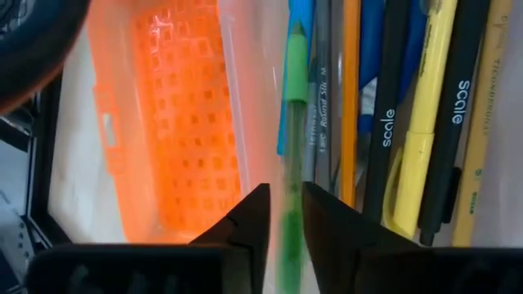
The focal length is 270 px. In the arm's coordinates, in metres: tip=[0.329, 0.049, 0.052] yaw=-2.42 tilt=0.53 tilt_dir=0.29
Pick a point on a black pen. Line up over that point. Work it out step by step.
Black pen: at (449, 109)
Going straight down, the gripper lands at: (320, 173)
Gap right in the image ≈ 0.058 m
Gap up in the image ≈ 0.034 m
Image right, in the arm's axes = (cos(yaw), sin(yaw)) = (cos(-2.42), sin(-2.42)) = (-0.751, -0.661)
Image up, in the arm's axes = (-sin(yaw), cos(yaw)) = (0.661, -0.751)
Move = gap right × image right + gap up × image up = 0.058 × (-0.751, -0.661) + 0.034 × (0.661, -0.751) = (-0.021, -0.064) m
New position = tip + move = (0.329, 0.049) + (-0.021, -0.064) = (0.308, -0.015) m
Length of the move = √((-0.021)² + (-0.064)²) = 0.067 m
Lined up before the move (within 0.02 m)? 0.067 ≥ 0.02, so no
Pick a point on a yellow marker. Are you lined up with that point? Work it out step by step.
Yellow marker: at (438, 31)
Going straight down, the gripper lands at: (320, 173)
Gap right in the image ≈ 0.051 m
Gap up in the image ≈ 0.067 m
Image right, in the arm's axes = (cos(yaw), sin(yaw)) = (cos(-2.42), sin(-2.42)) = (-0.751, -0.661)
Image up, in the arm's axes = (-sin(yaw), cos(yaw)) = (0.661, -0.751)
Move = gap right × image right + gap up × image up = 0.051 × (-0.751, -0.661) + 0.067 × (0.661, -0.751) = (0.006, -0.084) m
New position = tip + move = (0.329, 0.049) + (0.006, -0.084) = (0.335, -0.035) m
Length of the move = √(0.006² + (-0.084)²) = 0.084 m
Lined up (within 0.02 m)? 0.084 ≥ 0.02, so no
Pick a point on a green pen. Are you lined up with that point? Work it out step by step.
Green pen: at (295, 118)
Going straight down, the gripper lands at: (320, 173)
Gap right in the image ≈ -0.014 m
Gap up in the image ≈ 0.031 m
Image right, in the arm's axes = (cos(yaw), sin(yaw)) = (cos(-2.42), sin(-2.42)) = (-0.751, -0.661)
Image up, in the arm's axes = (-sin(yaw), cos(yaw)) = (0.661, -0.751)
Move = gap right × image right + gap up × image up = -0.014 × (-0.751, -0.661) + 0.031 × (0.661, -0.751) = (0.031, -0.014) m
New position = tip + move = (0.329, 0.049) + (0.031, -0.014) = (0.360, 0.035) m
Length of the move = √(0.031² + (-0.014)²) = 0.034 m
Lined up (within 0.02 m)? 0.034 ≥ 0.02, so no
